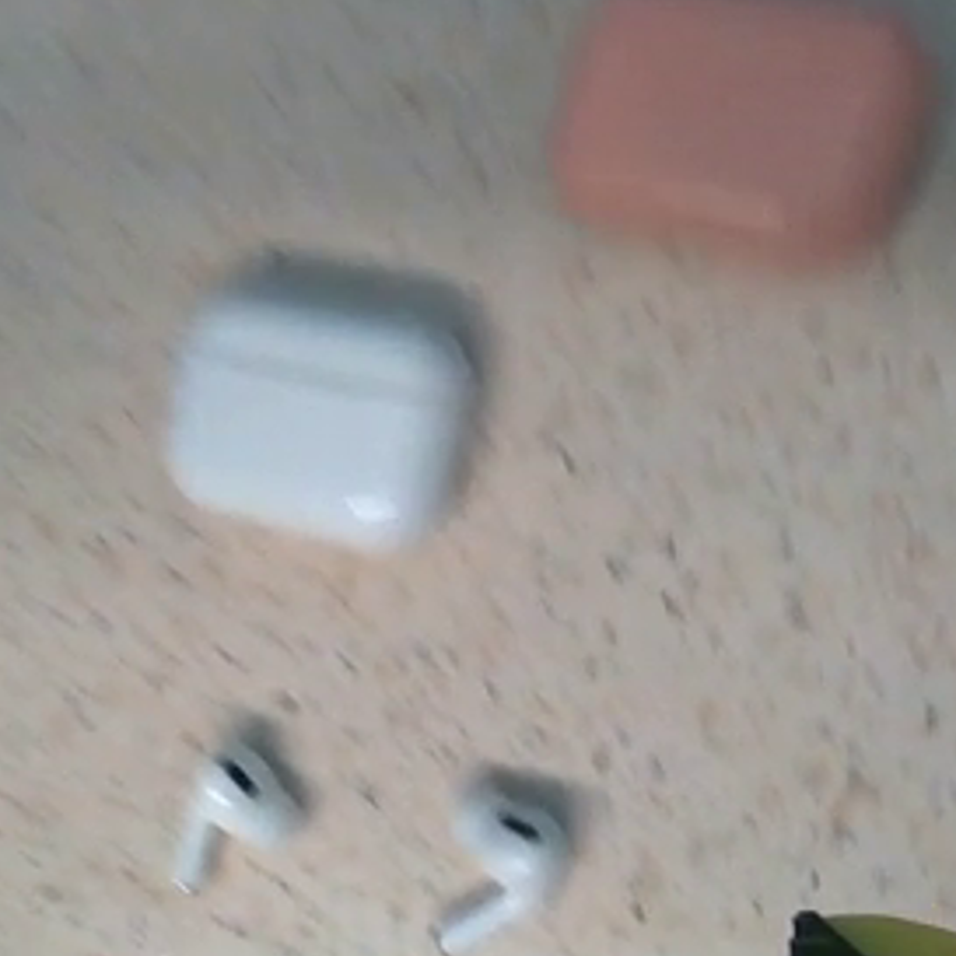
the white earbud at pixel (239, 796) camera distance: 0.261m.
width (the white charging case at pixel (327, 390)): 0.057m.
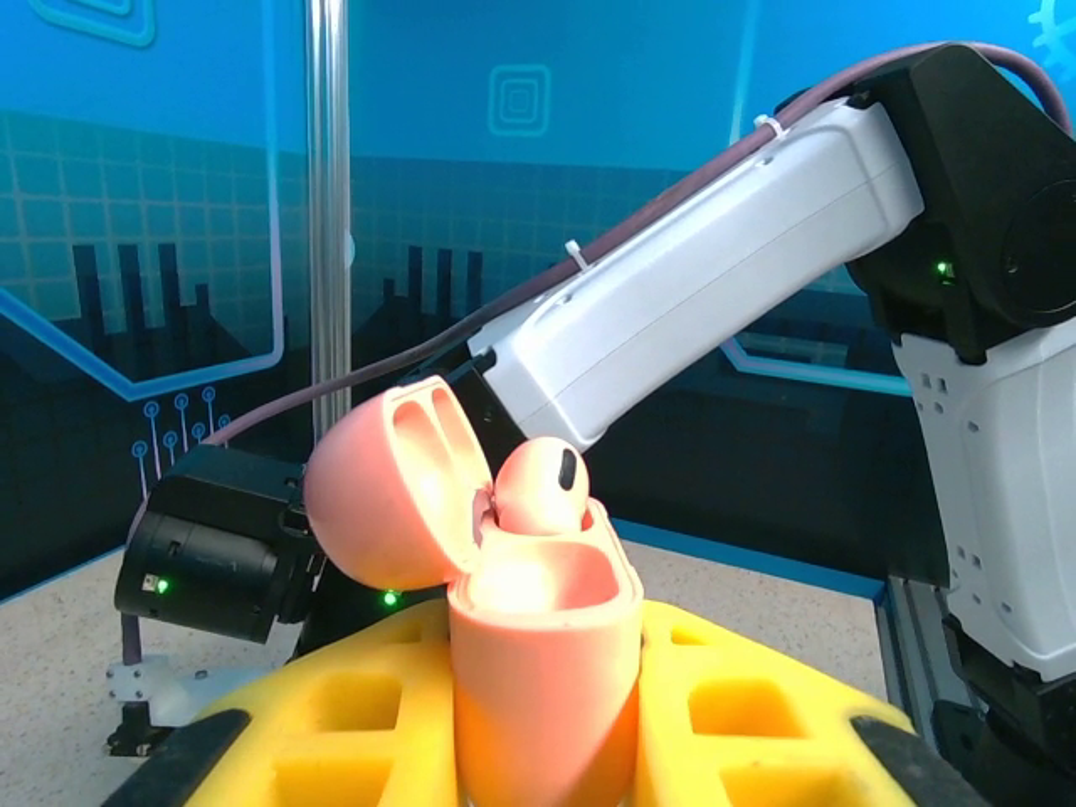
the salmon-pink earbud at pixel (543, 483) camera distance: 0.084m.
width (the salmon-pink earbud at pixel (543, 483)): 0.013m.
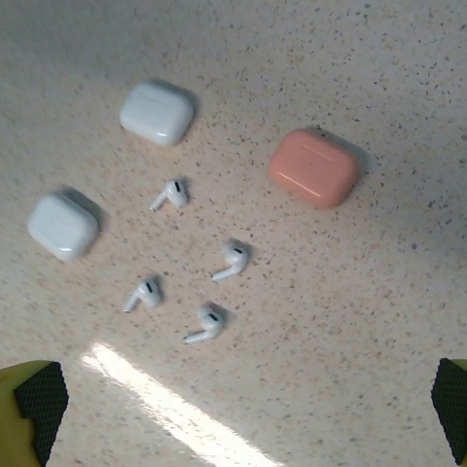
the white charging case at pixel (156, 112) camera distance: 0.302m.
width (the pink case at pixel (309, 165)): 0.059m.
